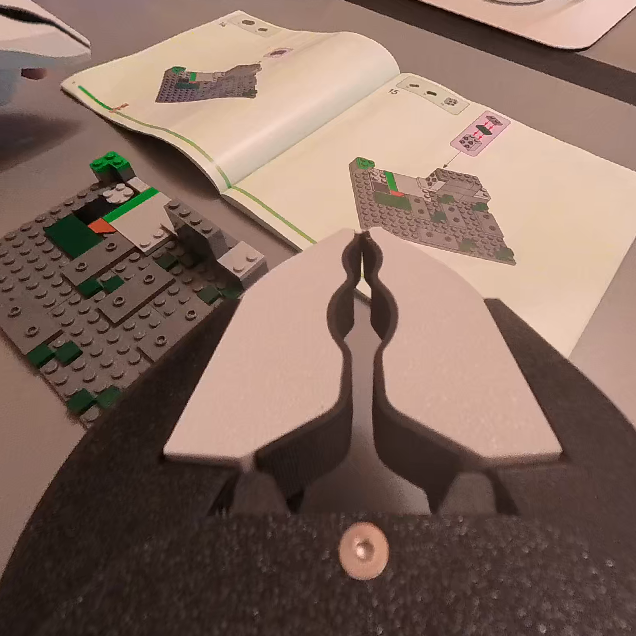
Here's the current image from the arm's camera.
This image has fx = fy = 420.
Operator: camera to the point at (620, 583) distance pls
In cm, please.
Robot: 4.8 cm
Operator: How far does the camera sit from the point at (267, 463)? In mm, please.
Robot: 69 mm
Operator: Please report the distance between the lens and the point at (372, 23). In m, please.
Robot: 0.348 m
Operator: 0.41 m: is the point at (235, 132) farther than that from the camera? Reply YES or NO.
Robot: NO
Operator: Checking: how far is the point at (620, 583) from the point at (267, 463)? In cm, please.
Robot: 4.7 cm
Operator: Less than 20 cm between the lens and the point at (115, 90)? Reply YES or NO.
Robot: NO
